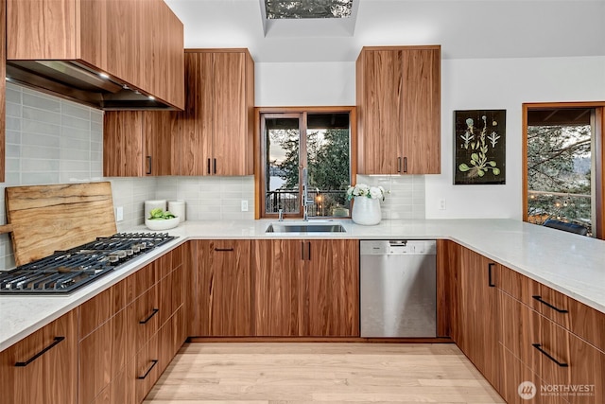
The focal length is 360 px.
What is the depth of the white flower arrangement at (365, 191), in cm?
329.9
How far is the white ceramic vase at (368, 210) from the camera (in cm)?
330.5
